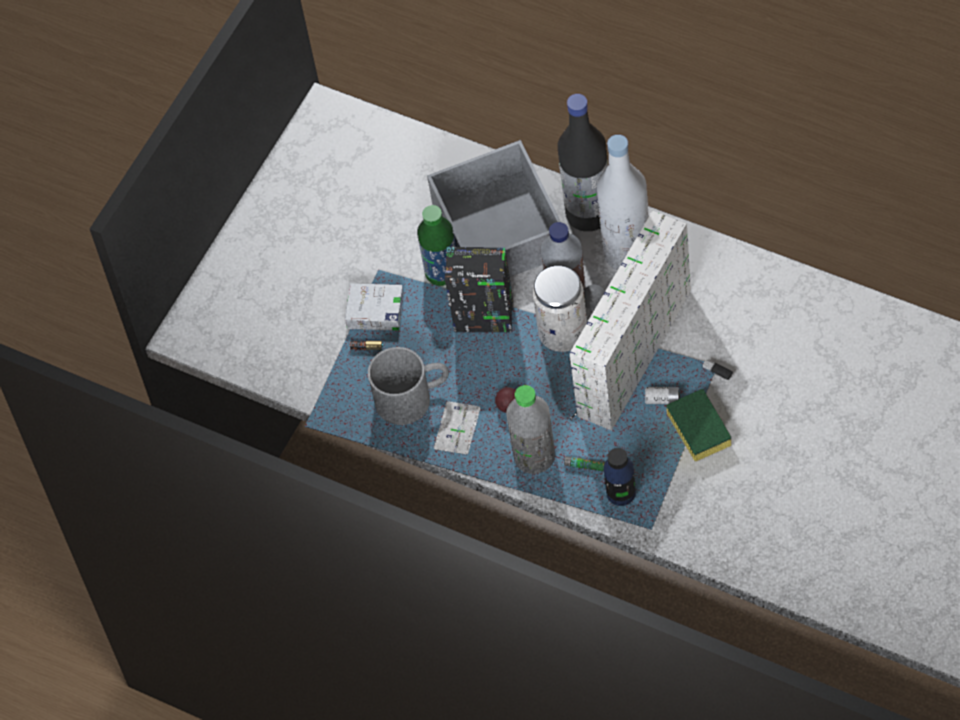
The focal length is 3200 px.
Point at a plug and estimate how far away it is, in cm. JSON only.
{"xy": [718, 369], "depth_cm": 492.4}
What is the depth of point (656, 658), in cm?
435.2
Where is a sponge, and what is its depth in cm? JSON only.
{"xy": [699, 425], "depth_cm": 486.2}
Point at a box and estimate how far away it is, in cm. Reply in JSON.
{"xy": [631, 320], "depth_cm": 477.6}
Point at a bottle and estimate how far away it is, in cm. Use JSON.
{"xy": [619, 477], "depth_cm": 476.2}
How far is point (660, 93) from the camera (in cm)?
610.7
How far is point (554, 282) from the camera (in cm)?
488.5
